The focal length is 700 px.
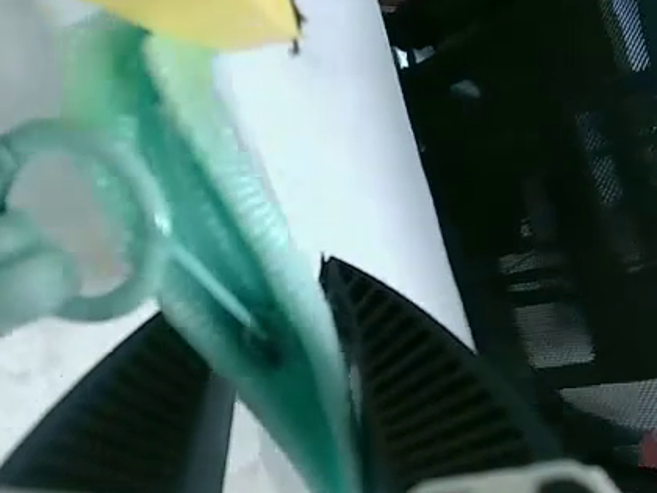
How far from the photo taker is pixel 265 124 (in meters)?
0.434

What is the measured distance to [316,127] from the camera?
0.484 meters

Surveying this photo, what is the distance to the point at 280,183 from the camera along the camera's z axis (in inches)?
16.82

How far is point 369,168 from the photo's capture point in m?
0.533

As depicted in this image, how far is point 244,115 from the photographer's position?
419mm

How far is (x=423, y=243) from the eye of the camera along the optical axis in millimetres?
574

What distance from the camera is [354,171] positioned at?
50.9cm
